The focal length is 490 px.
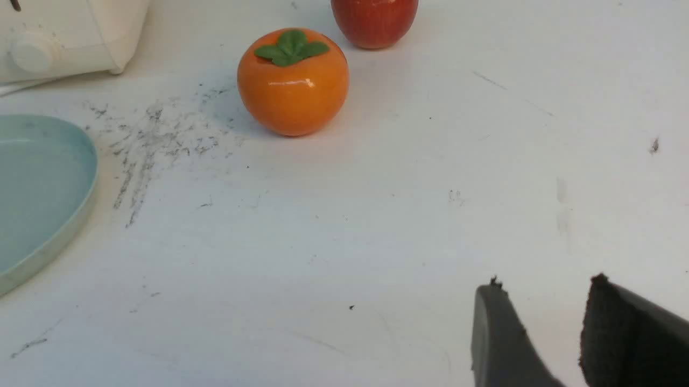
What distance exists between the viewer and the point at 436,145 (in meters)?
0.359

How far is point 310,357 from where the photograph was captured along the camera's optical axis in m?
0.239

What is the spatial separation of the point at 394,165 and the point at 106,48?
0.266 metres

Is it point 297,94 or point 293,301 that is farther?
point 297,94

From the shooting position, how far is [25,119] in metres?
0.372

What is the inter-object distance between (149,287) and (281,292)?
2.98 inches

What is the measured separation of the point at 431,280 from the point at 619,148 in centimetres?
18.3

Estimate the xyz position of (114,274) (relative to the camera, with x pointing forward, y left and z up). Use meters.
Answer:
(0.283, 0.139, -0.042)

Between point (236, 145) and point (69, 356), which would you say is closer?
point (69, 356)

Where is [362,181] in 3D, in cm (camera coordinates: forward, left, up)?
(33.3, -0.5, 1.4)

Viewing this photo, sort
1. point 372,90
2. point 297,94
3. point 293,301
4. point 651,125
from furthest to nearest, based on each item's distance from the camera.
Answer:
point 372,90 → point 651,125 → point 297,94 → point 293,301

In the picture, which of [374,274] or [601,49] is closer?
[374,274]

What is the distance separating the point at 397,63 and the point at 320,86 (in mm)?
137

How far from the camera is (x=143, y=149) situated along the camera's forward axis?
371 mm

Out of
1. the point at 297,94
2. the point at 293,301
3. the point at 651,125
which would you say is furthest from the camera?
the point at 651,125

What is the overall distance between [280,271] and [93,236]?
12.4cm

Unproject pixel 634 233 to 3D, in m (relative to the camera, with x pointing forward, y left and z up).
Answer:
(0.287, -0.164, -0.018)

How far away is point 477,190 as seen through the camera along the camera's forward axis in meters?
0.322

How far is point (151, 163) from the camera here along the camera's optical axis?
1.171 ft

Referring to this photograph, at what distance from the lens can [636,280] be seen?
263 mm

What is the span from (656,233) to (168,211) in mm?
300

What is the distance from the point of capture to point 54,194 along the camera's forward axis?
0.331 metres

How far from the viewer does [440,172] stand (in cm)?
33.6
